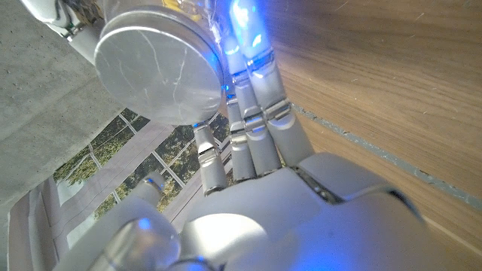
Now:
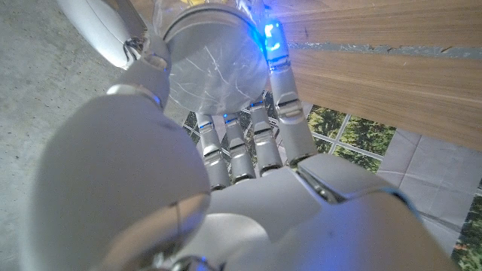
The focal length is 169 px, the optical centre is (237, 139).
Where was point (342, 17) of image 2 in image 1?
[289, 77]
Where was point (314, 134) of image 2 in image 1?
hidden
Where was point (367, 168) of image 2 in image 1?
hidden
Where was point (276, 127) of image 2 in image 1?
[217, 149]
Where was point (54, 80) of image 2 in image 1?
out of view
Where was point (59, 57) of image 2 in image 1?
out of view
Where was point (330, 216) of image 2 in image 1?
on the gripper
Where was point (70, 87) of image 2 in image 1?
out of view
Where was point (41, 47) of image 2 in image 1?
out of view
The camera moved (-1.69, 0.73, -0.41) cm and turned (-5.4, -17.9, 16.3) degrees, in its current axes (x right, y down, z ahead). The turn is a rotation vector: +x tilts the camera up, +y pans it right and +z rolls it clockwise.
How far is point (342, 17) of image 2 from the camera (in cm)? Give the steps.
Same point in image 1: (289, 77)
Lens distortion: small, but non-square pixels can throw off triangulation
Estimated depth ≈ 26.4 cm
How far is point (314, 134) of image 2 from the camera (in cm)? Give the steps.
Same point in image 1: hidden, so can't triangulate
Estimated depth ≈ 55.2 cm
